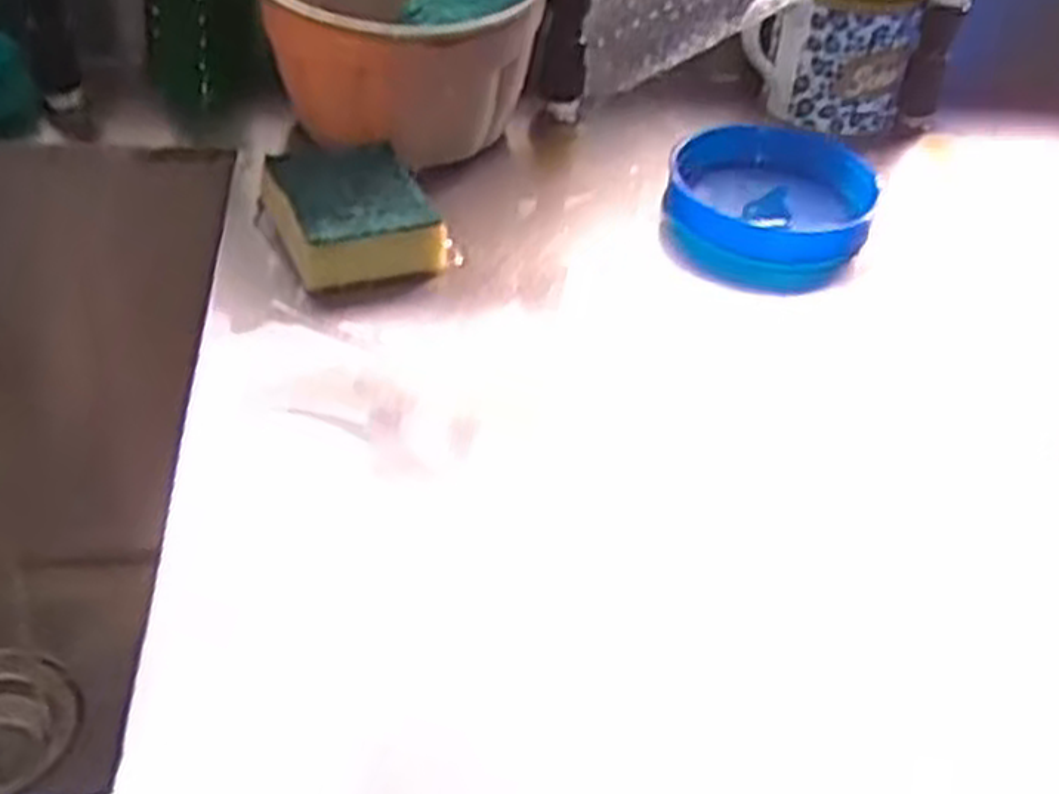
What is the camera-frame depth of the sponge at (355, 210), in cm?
62.0
